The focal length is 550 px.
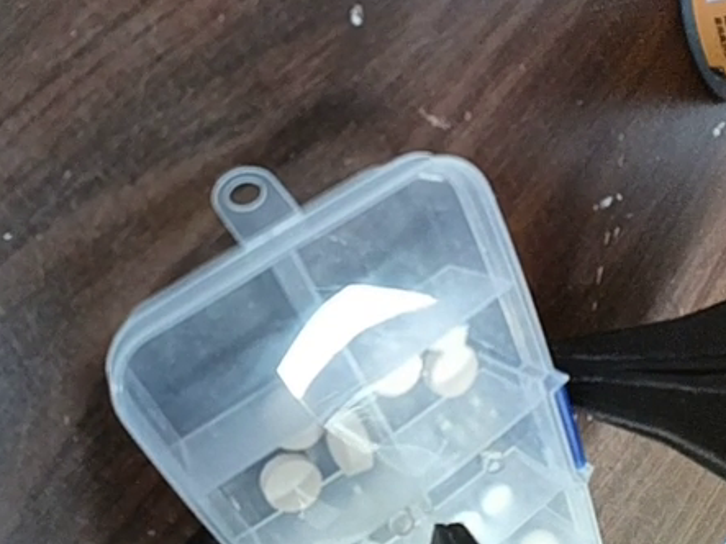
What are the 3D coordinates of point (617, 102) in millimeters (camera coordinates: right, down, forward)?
(64, -42, 124)

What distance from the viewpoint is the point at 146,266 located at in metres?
0.085

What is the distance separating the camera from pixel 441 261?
103 millimetres

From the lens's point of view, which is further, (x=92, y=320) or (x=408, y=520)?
(x=408, y=520)

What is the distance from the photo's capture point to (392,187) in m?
0.094

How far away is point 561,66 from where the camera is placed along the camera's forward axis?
115 millimetres

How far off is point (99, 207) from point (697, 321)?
0.347 feet

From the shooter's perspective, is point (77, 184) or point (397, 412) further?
point (397, 412)

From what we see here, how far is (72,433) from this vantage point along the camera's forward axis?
83mm

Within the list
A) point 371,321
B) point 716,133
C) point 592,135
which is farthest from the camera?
point 716,133

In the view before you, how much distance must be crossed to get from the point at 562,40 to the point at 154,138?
0.299 feet

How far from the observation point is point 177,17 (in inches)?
3.17

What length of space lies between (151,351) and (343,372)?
0.033 meters

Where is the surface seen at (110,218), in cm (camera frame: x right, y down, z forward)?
(-4.0, -0.9, 8.2)

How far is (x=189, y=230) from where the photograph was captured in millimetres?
87

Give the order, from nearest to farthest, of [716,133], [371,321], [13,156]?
[13,156] → [371,321] → [716,133]

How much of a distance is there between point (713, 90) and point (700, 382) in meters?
0.103

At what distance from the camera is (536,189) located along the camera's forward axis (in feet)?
0.381

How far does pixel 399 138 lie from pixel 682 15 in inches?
4.10

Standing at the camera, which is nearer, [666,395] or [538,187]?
[666,395]

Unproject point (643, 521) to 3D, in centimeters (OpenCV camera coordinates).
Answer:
(9.8, 8.6, 16.2)

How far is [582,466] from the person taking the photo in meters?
0.111

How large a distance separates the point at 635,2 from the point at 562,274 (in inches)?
2.99
